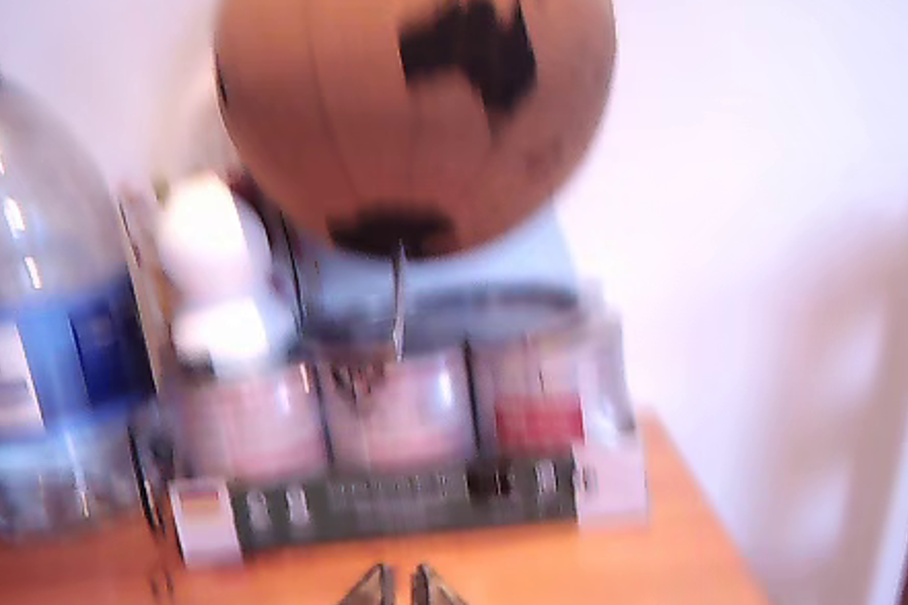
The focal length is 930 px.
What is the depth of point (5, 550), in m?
0.689
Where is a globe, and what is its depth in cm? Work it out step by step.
Pixel: (416, 52)
Edges: (217, 78), (610, 78)
Apparent size = 610 - 217 = 393 px
Real size ≈ 22.3 cm
Depth = focal length · real size / apparent size = 930 · 22.3 / 393 = 52.8 cm
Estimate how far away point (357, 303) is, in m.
0.721
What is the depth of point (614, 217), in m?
0.743
